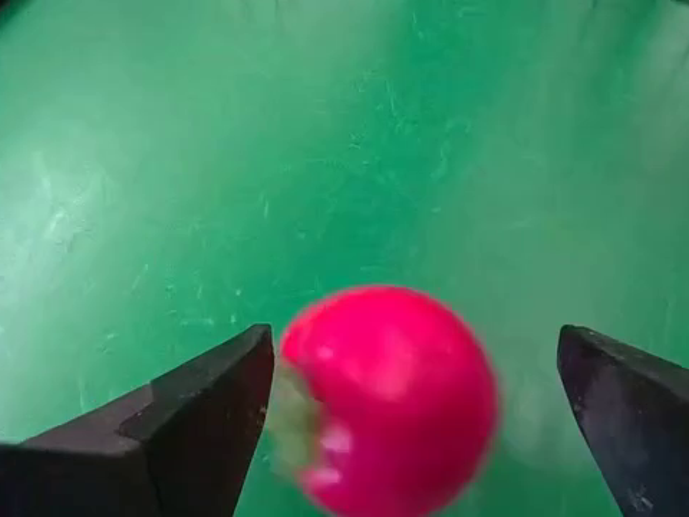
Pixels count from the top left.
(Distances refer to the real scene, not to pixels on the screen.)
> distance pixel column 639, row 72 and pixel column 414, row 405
It's about 20.7cm.
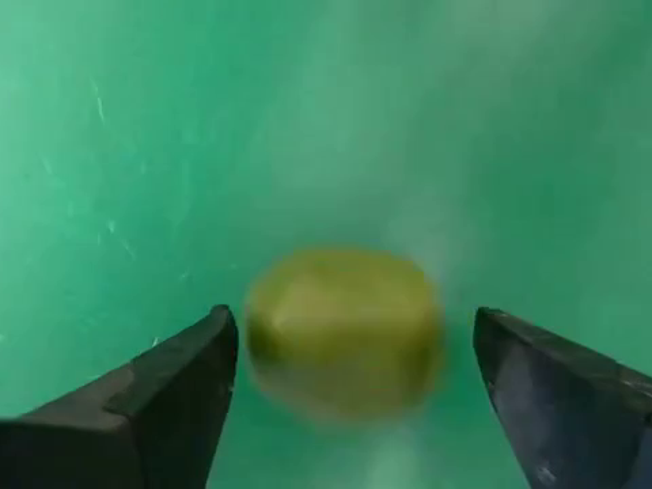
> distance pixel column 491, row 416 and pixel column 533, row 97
It's about 10.0cm.
